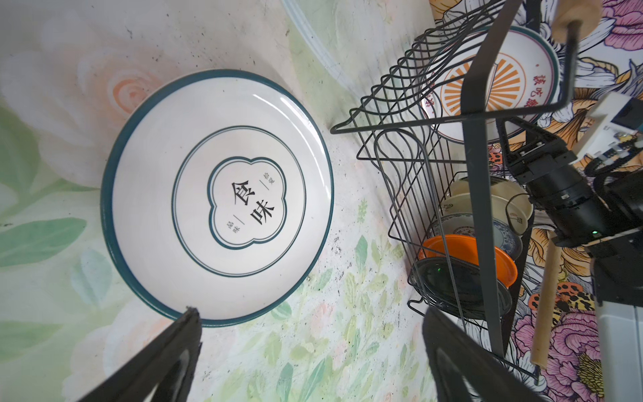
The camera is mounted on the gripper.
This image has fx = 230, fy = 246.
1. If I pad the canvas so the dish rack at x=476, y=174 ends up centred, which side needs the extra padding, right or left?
Right.
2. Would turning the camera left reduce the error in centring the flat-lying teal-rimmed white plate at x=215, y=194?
Yes.
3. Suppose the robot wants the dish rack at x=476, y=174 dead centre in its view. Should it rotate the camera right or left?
Right.
